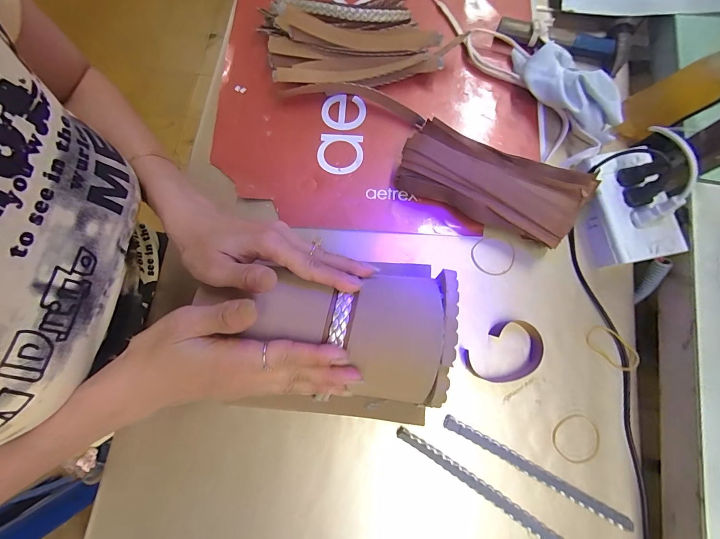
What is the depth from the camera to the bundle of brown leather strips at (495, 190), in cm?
34.7
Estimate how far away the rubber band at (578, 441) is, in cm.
32.0
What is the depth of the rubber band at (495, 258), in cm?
36.1
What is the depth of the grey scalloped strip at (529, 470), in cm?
31.3
